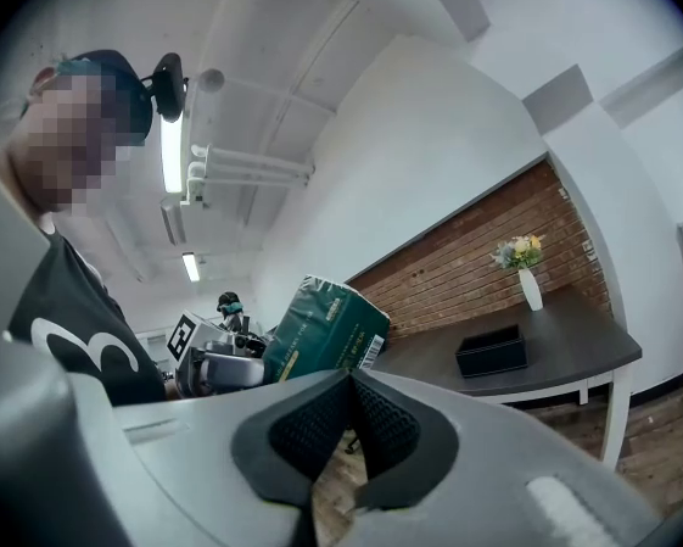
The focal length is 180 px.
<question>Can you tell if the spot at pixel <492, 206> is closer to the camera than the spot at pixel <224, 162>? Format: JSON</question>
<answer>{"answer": true}</answer>
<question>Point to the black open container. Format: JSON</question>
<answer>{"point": [491, 353]}</answer>
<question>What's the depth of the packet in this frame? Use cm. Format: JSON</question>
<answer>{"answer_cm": 14.0}</answer>
